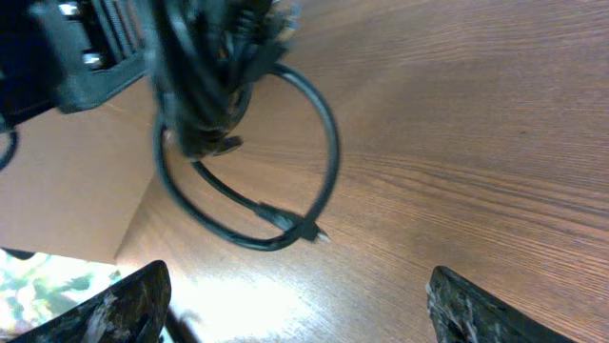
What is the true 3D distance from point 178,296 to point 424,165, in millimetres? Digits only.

492

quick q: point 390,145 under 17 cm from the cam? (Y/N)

N

